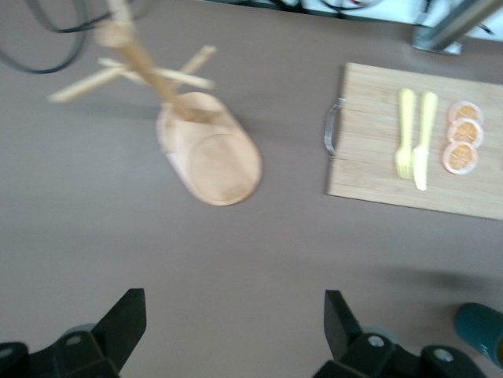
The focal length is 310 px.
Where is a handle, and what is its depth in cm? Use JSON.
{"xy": [430, 98], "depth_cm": 53.8}
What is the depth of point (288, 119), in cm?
56.1
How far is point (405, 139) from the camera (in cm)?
53.9
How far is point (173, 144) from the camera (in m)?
0.553
